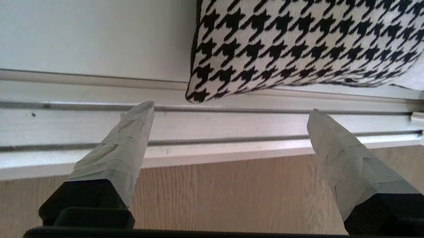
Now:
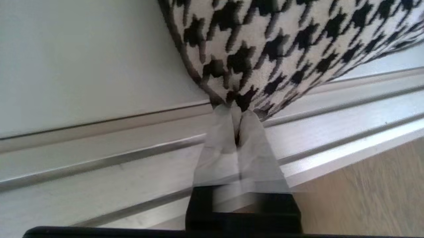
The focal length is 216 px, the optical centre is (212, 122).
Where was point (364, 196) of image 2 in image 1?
[315, 180]
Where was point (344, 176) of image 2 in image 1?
[306, 162]
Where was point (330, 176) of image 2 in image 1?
[296, 159]
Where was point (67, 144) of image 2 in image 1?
[136, 90]
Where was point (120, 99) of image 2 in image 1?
[177, 69]
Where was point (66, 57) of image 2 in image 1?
[151, 31]
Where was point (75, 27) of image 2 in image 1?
[161, 12]
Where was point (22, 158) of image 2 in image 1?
[108, 92]
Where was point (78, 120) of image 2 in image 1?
[147, 76]
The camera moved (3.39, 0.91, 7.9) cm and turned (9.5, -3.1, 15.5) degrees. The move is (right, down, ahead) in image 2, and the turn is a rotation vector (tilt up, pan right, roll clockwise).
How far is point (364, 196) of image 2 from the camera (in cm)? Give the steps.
In image 1: (315, 180)
Lens distortion: small
Corrected for the turn = (315, 180) rotated by (-9.5, 3.1, -15.5) degrees = (353, 188)
Disparity in x = 353 - 364 = -11 px
Pixels from centre = 353 - 212 = 141 px
Depth = (focal length * move right - pixels from centre * move ahead) / disparity = (216 * 3.39 - 141 * 7.9) / (-11) = (732.24 - 1113.9) / (-11) = -381.66 / (-11) = 34.7 cm
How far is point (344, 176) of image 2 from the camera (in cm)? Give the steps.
In image 1: (306, 162)
Lens distortion: small
Corrected for the turn = (306, 162) rotated by (-9.5, 3.1, -15.5) degrees = (337, 171)
Disparity in x = 337 - 344 = -7 px, too small to triangulate
Estimated depth ≈ 33.8 cm
